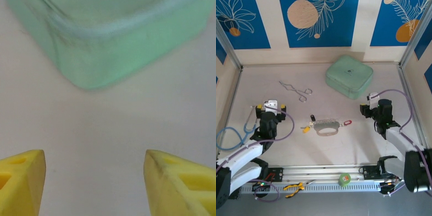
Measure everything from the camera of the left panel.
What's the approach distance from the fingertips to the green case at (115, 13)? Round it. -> 0.12 meters
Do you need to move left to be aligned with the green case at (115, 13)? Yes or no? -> No
